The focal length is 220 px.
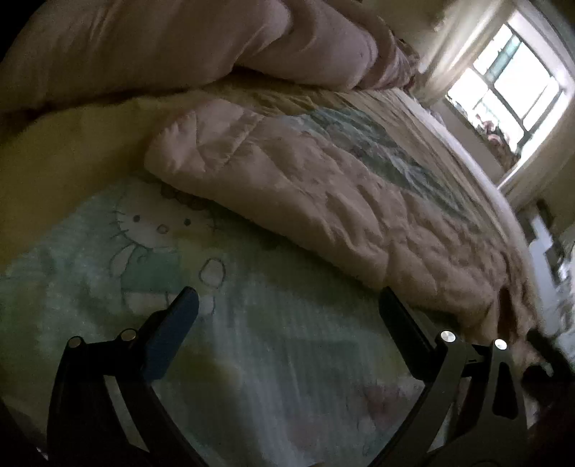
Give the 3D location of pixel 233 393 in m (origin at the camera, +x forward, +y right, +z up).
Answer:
(0.097, -0.030, -0.093)

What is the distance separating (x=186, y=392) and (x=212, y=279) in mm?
75

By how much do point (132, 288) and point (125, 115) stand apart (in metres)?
0.205

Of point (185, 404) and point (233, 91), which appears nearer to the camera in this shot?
point (185, 404)

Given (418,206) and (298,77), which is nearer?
(418,206)

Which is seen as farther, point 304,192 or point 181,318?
point 304,192

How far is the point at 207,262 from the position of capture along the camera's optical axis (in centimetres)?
14.0

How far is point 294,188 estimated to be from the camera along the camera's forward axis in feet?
0.551

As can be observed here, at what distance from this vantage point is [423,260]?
0.189m

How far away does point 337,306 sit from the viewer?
0.160 metres

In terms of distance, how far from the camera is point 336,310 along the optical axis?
15.8cm

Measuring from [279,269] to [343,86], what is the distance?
50.5cm

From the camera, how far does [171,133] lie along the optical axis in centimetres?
15.6

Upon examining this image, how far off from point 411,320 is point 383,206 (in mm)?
158

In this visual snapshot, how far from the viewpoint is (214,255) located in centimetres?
14.5

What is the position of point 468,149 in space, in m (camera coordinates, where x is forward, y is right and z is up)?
(1.783, 2.076, 0.916)

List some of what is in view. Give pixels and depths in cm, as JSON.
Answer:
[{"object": "cartoon-cat blanket", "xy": [143, 251], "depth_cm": 12.5}]

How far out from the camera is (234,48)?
0.763ft
